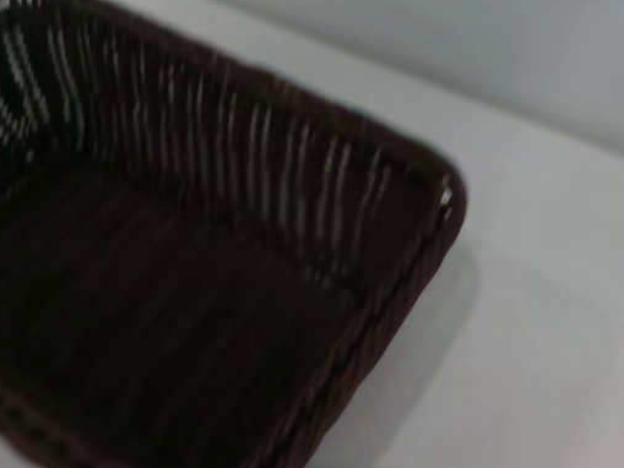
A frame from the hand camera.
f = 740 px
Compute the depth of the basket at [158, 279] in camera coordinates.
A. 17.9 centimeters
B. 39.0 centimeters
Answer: B
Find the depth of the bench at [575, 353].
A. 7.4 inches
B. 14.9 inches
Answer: B
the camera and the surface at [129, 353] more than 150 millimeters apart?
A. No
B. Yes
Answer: B
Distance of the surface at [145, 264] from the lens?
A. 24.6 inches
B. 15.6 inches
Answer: B
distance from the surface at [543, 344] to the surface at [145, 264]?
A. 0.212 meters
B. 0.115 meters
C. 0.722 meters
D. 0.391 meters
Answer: A
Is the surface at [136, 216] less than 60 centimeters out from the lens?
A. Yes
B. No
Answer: A
